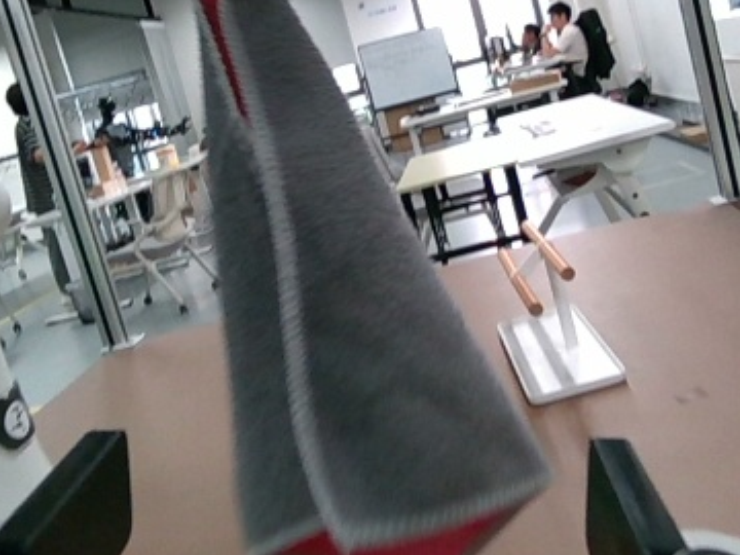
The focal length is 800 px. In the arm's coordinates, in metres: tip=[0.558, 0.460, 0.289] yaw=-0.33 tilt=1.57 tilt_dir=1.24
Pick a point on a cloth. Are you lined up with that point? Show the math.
Cloth: at (387, 453)
Spot straight below the gripper: below the image
Error right in the image ≈ -0.005 m
Error up in the image ≈ 0.058 m
Image right, in the arm's axes = (cos(yaw), sin(yaw)) = (cos(-0.33), sin(-0.33)) = (0.946, -0.324)
Image up, in the arm's axes = (-sin(yaw), cos(yaw)) = (0.324, 0.946)
Move = error right × image right + error up × image up = -0.005 × (0.946, -0.324) + 0.058 × (0.324, 0.946) = (0.014, 0.056) m
New position = tip + move = (0.558, 0.460) + (0.014, 0.056) = (0.572, 0.516) m
Length of the move = √(0.014² + 0.056²) = 0.058 m
Lined up (within 0.02 m)? 0.058 ≥ 0.02, so no
